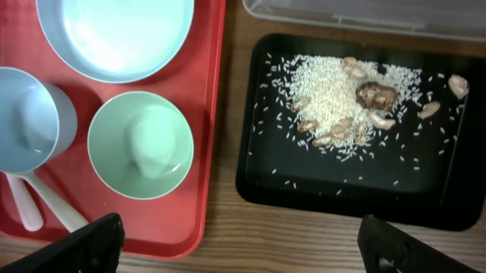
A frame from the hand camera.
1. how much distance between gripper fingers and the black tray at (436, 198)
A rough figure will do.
The gap is 13in.
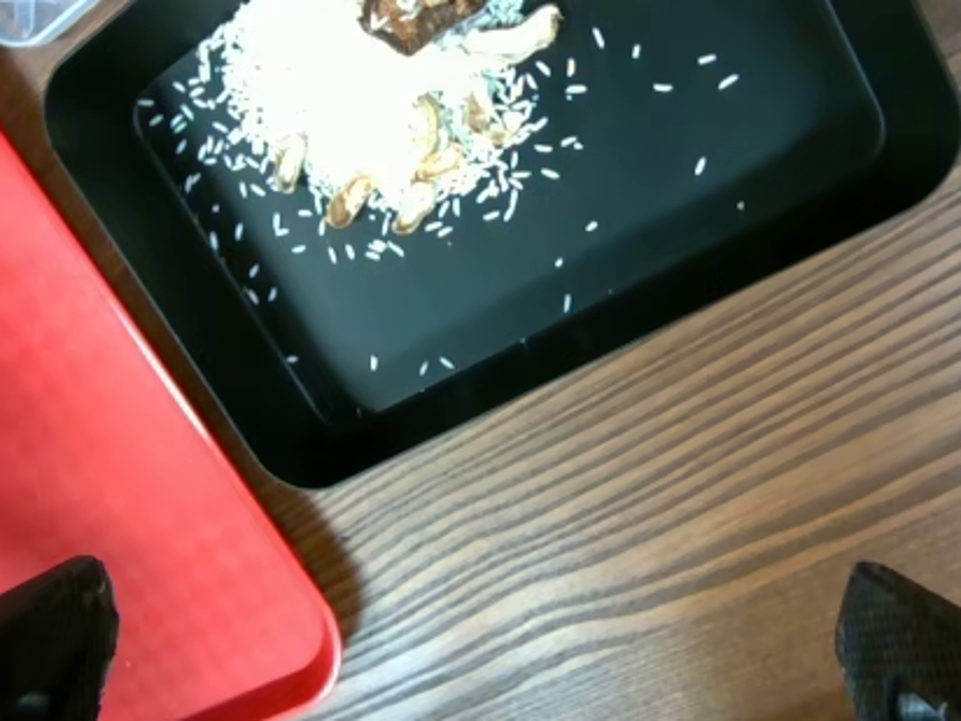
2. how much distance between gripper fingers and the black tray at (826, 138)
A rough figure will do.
The gap is 9in.
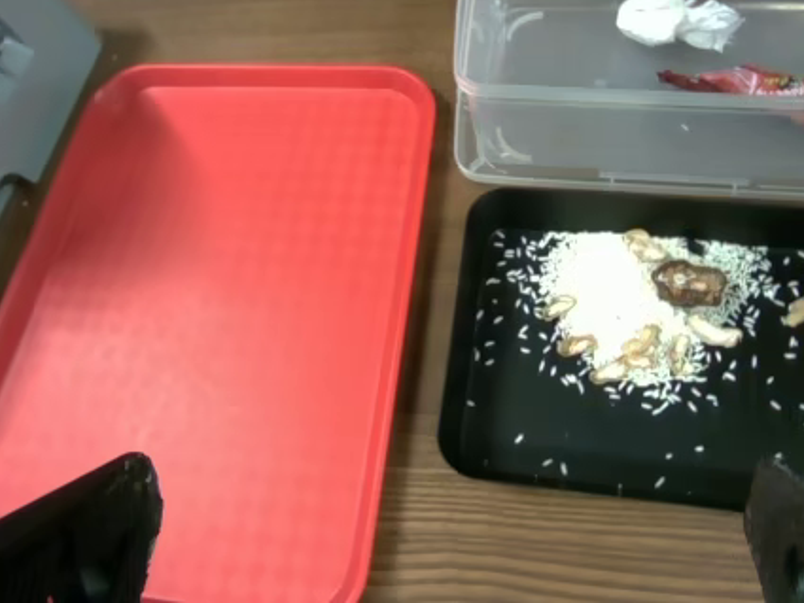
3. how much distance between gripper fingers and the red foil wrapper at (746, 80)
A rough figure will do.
The gap is 17in.
